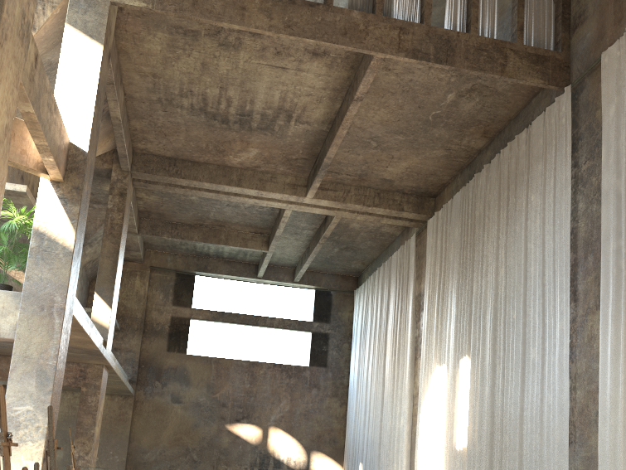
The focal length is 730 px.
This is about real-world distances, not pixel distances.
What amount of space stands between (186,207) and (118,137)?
595 cm

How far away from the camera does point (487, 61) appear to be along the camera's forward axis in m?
13.2

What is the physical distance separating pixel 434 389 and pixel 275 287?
132ft

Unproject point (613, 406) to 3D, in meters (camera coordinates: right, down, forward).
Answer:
(4.28, 2.42, 9.97)

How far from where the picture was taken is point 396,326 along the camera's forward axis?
71.4 ft

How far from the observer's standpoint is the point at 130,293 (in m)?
27.3

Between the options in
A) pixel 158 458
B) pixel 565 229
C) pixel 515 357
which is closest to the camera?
pixel 565 229

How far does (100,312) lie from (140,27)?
23.6ft

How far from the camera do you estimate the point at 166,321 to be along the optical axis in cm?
2751

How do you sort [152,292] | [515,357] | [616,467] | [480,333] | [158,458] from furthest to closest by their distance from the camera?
[152,292] → [158,458] → [480,333] → [515,357] → [616,467]

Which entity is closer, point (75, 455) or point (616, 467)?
point (616, 467)

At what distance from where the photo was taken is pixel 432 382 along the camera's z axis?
58.1 ft

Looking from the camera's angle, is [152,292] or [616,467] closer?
[616,467]

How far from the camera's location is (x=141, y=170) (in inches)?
754

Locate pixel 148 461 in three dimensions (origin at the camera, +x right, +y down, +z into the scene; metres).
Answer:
(-6.00, 8.18, 25.90)

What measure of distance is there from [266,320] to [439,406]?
479 inches

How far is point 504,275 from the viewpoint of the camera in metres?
14.5

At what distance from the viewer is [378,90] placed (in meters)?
15.2

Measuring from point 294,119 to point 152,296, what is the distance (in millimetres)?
13251

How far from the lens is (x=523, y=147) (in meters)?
14.6

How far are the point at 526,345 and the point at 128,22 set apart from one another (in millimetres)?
9260

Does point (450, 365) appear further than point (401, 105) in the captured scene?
Yes

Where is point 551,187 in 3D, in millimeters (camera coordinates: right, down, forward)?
(4278, -842, 13082)
